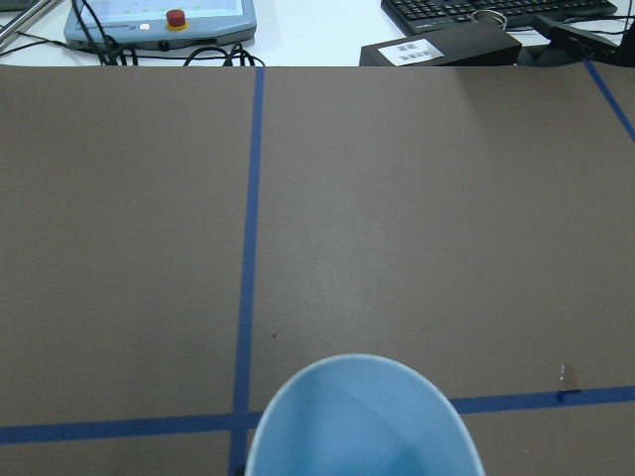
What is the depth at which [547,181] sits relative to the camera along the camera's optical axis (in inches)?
16.97

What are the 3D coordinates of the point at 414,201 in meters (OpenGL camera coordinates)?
(0.086, 0.031, -0.408)

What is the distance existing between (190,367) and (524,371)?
0.740 feet

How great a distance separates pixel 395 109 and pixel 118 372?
1.198 feet

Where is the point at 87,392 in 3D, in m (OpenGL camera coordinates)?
(-0.147, -0.100, -0.291)

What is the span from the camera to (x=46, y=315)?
32.3 centimetres

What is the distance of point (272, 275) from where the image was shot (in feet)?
1.157

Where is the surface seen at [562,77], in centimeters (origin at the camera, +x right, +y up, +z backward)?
(29.1, 18.9, -54.5)

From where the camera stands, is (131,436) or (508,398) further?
(508,398)

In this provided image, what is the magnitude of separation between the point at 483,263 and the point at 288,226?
16.2 cm

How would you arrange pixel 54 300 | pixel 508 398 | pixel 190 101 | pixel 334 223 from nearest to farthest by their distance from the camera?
1. pixel 508 398
2. pixel 54 300
3. pixel 334 223
4. pixel 190 101

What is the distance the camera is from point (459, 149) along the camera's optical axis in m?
0.456

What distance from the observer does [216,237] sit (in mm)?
373

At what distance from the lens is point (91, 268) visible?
349mm

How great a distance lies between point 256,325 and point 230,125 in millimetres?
227

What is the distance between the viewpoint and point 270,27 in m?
0.790

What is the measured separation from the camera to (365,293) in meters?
0.347

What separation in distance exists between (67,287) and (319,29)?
24.93 inches

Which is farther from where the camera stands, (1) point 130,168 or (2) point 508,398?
(1) point 130,168

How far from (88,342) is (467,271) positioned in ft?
0.930

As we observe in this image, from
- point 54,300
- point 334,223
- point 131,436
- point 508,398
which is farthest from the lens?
point 334,223

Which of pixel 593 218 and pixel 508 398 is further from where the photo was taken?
pixel 593 218

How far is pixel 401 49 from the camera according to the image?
0.638 meters
